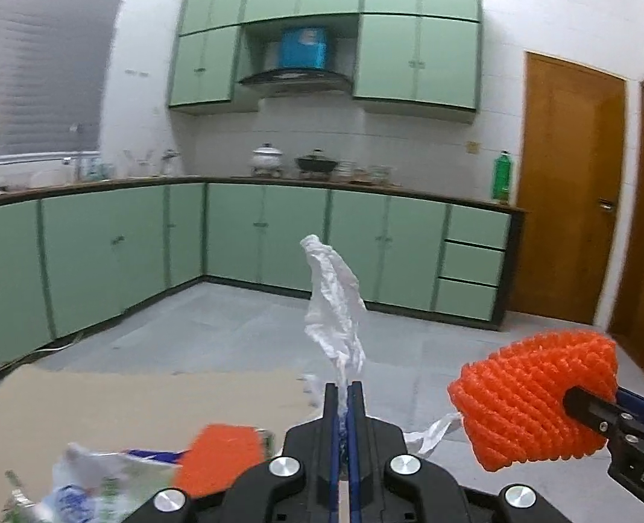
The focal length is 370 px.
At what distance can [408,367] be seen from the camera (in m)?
1.59

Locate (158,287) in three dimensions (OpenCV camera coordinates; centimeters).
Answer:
(-100.6, 13.9, 211.1)

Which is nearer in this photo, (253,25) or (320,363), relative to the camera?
(320,363)

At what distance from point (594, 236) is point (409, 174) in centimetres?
144.1

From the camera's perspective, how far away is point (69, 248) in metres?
1.44

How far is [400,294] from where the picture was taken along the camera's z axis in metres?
2.18

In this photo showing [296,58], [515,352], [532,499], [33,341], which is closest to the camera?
[532,499]

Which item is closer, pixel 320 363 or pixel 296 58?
pixel 320 363

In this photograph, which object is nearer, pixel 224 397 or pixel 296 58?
pixel 224 397

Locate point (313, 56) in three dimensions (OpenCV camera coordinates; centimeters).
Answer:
(-7.6, -141.7, 227.4)

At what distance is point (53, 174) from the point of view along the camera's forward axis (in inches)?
61.69

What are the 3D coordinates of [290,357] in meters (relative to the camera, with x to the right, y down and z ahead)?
(-0.142, 0.431, 1.622)

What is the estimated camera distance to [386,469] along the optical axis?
7.4cm

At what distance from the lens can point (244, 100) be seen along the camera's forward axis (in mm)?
2531

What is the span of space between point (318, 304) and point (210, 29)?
2922 mm

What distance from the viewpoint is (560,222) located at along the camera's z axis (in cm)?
221.2

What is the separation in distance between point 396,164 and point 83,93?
217.3 cm

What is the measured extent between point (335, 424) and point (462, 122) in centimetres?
262.6

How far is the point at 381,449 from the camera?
0.282ft

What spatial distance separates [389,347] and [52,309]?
165.8cm

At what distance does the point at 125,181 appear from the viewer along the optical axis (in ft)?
5.74

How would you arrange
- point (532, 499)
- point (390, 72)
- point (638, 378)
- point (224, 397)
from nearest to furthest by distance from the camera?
1. point (532, 499)
2. point (224, 397)
3. point (638, 378)
4. point (390, 72)

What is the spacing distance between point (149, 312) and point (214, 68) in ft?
5.77
